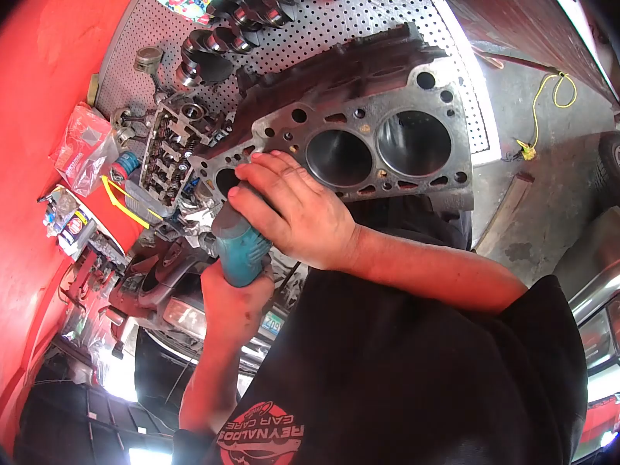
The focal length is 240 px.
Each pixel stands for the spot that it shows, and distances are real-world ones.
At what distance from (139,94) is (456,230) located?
0.87 meters

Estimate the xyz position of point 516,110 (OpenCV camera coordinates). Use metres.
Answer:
(0.927, -0.560, 0.655)

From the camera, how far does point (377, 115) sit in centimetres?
19.2

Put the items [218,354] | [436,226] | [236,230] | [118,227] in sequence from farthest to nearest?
[118,227]
[436,226]
[218,354]
[236,230]

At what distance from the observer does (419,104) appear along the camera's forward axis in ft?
0.55

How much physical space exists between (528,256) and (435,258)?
1.87 meters

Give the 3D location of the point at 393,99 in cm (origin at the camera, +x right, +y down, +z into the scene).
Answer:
(7.2, -11.6, 17.4)

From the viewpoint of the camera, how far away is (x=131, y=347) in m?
1.98

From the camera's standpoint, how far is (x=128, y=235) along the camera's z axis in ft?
3.05

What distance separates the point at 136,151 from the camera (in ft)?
2.24

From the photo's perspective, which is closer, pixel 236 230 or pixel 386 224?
pixel 236 230

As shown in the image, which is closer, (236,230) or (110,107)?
(236,230)

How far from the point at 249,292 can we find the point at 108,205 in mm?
960

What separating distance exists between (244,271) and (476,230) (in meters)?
1.56

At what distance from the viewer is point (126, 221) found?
2.881ft

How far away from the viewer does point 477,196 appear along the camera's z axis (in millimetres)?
1073

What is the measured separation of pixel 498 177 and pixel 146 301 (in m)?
2.70

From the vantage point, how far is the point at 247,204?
0.19 meters

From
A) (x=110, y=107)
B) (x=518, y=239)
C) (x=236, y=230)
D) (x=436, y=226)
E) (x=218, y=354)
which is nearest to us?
(x=236, y=230)

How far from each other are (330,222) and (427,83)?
0.16 m

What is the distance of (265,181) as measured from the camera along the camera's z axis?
8.12 inches

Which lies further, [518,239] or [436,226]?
[518,239]

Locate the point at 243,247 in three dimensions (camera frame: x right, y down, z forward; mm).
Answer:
(-59, 13, 205)
